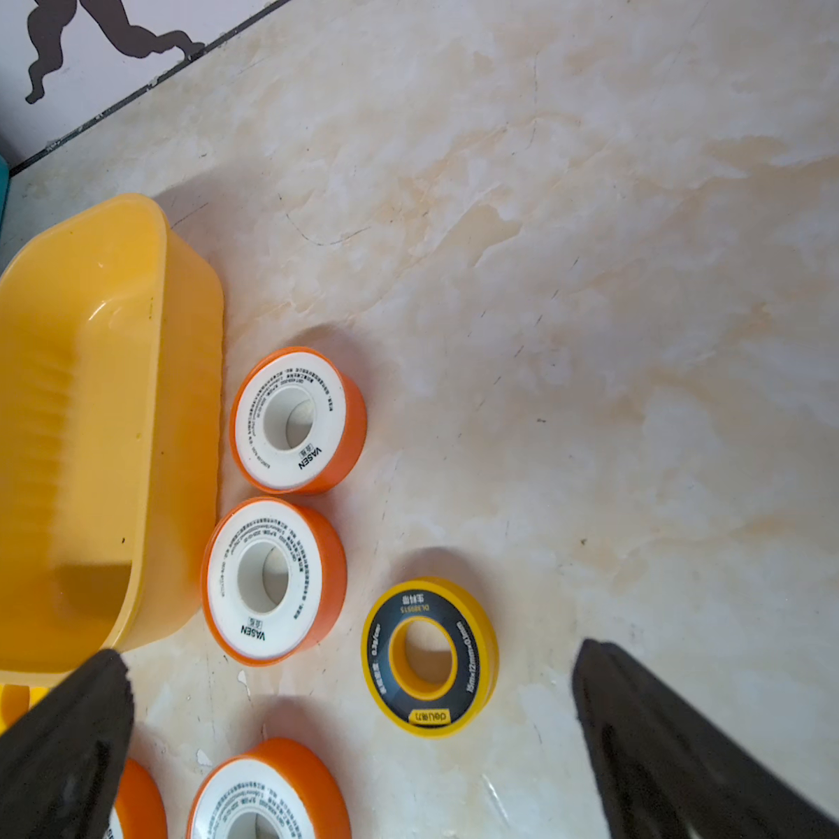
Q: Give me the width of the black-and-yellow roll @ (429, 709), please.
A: About 0.056m.
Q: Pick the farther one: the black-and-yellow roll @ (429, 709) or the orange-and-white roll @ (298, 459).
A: The orange-and-white roll.
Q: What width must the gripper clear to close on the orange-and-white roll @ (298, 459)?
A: About 0.077m.
